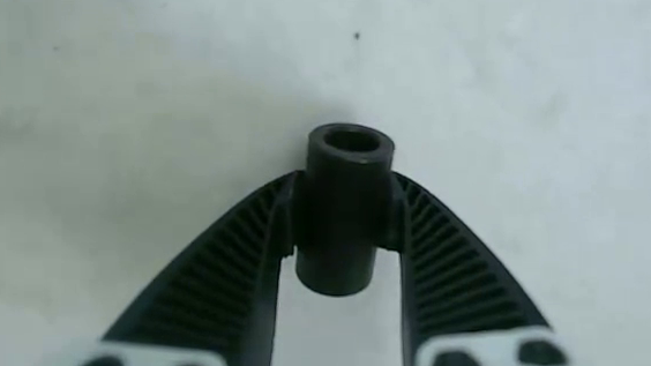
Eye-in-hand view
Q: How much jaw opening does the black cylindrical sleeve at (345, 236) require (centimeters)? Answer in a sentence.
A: The physical width of the black cylindrical sleeve at (345, 236) comes out to 1.9 centimeters.
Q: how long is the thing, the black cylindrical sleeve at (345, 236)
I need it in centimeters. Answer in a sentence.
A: Lengthwise, the black cylindrical sleeve at (345, 236) comes in at around 4.0 centimeters.
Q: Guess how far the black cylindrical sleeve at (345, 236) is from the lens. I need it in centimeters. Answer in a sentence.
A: The z-distance from the camera to the black cylindrical sleeve at (345, 236) is 11.5 centimeters.
